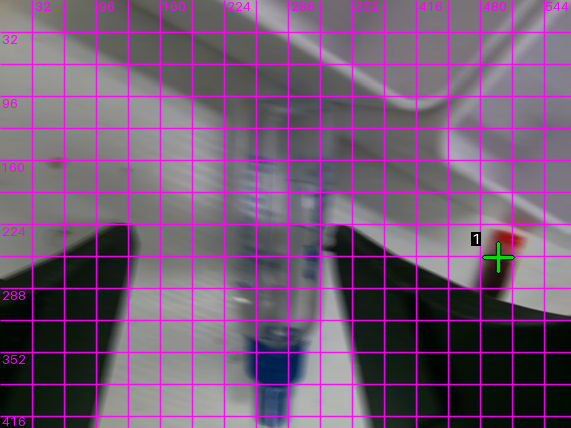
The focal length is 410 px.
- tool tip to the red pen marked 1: 0.125 m.
